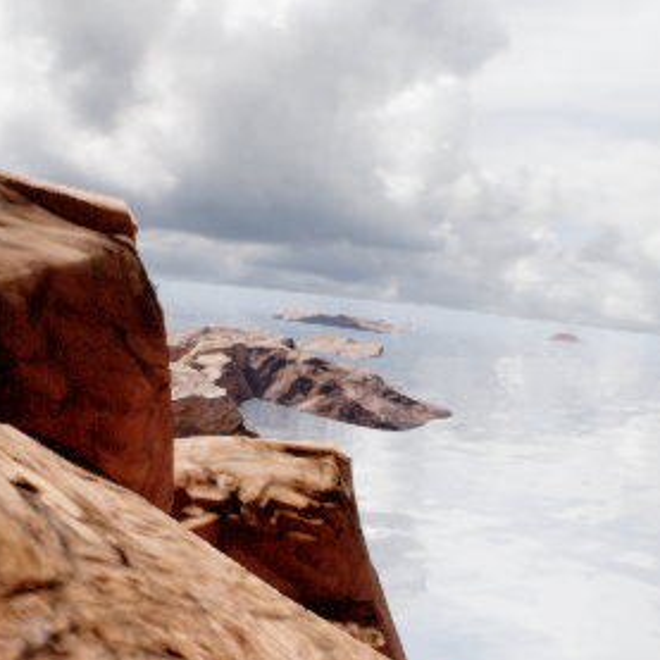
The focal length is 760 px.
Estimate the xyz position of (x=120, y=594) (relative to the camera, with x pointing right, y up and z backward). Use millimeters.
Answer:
(-1761, -2233, -6014)

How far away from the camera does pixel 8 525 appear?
558 cm

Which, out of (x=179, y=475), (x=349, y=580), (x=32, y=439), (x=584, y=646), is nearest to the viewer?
(x=32, y=439)

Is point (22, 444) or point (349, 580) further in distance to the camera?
point (349, 580)

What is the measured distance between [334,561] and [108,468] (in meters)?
17.9

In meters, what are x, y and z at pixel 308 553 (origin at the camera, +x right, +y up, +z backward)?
(-0.84, -8.30, -26.92)

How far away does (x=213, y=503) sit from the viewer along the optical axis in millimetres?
25493

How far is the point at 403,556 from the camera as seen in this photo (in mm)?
72541

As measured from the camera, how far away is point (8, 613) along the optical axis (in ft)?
14.6

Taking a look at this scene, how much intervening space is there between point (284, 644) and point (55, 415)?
467 cm

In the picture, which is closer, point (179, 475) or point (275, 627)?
point (275, 627)

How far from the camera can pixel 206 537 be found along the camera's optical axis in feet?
80.0

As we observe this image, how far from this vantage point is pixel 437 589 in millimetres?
65690

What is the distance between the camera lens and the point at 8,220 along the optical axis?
39.7ft

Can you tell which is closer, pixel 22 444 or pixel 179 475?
pixel 22 444

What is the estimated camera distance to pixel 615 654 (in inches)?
2284

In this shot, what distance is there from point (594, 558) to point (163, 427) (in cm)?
7605

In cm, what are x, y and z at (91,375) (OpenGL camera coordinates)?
(-355, -73, -1106)

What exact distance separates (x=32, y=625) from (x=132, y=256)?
10102mm

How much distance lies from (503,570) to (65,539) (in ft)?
236

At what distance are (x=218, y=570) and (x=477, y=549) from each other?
7315cm

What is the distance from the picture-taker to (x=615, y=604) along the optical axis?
67657 millimetres

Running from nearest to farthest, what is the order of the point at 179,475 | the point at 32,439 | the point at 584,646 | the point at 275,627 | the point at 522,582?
the point at 275,627
the point at 32,439
the point at 179,475
the point at 584,646
the point at 522,582
